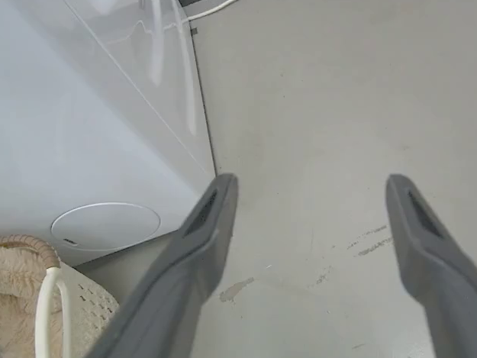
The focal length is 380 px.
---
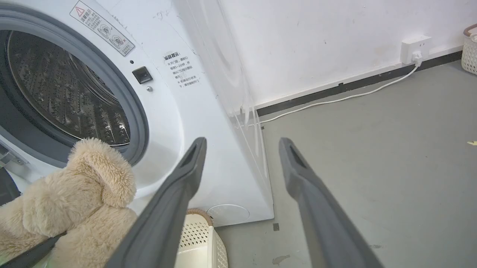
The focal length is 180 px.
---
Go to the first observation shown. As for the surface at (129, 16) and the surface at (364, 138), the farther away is the surface at (364, 138).
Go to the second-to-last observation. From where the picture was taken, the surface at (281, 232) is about 19 inches away.
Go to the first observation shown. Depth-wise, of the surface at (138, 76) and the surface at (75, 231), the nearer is the surface at (138, 76).
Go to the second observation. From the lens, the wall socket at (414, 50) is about 27 inches away.
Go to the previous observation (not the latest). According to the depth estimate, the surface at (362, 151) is 20 inches from the camera.
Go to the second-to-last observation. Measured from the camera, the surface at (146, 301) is 3 inches away.
